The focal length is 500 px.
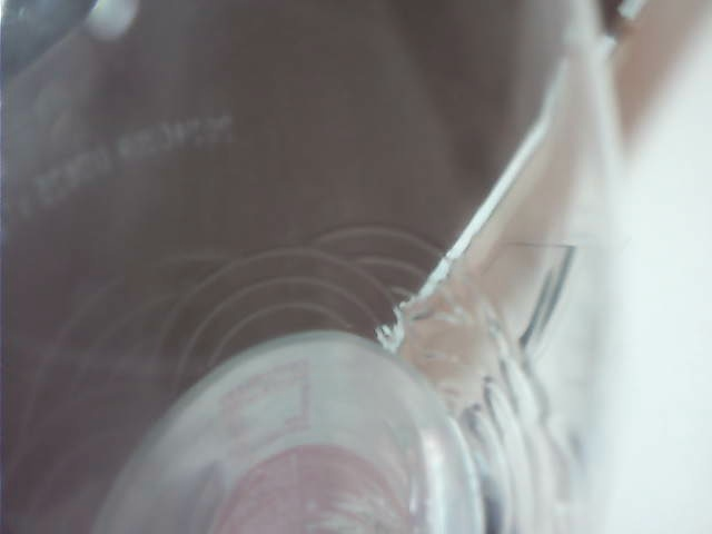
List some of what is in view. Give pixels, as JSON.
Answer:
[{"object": "blurred bottle", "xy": [335, 445]}]

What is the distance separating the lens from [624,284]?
0.333 metres

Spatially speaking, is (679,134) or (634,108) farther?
(634,108)

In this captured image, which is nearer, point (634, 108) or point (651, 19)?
point (634, 108)

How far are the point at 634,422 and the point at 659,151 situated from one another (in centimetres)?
23.6

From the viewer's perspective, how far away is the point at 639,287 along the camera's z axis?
324 mm

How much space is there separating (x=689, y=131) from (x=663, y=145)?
0.063 ft

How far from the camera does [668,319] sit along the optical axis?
294 mm

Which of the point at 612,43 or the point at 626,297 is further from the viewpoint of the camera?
the point at 612,43

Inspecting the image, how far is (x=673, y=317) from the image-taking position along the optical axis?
293 mm

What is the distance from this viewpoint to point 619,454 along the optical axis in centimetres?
26.0

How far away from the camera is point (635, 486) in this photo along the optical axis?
9.59 inches

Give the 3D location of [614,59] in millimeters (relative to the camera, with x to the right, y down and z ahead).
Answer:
(272, -228, 555)

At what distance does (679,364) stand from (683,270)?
0.068 meters

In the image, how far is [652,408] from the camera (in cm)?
26.5

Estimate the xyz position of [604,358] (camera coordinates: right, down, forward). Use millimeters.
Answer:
(143, 54, 304)

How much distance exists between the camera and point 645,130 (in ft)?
1.409

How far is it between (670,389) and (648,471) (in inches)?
1.80
